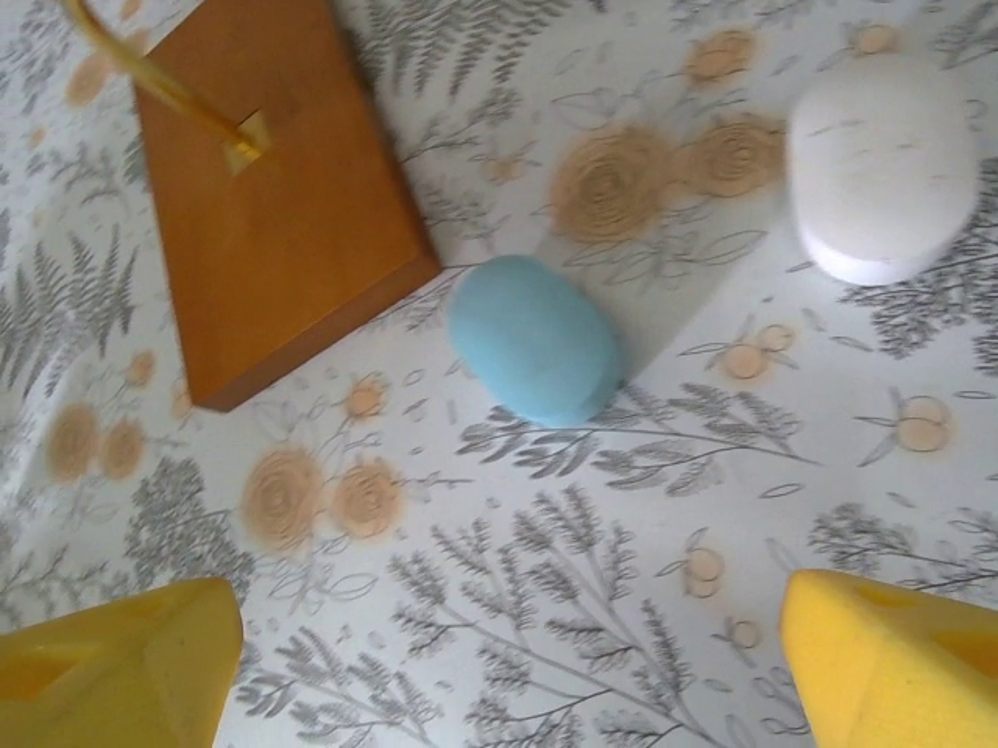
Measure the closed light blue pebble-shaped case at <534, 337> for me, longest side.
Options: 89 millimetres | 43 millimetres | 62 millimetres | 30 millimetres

62 millimetres

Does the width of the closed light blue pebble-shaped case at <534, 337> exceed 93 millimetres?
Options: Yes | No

No

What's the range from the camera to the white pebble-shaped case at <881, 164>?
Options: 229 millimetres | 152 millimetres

152 millimetres

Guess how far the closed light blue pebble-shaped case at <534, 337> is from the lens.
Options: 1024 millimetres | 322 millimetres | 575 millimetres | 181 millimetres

181 millimetres

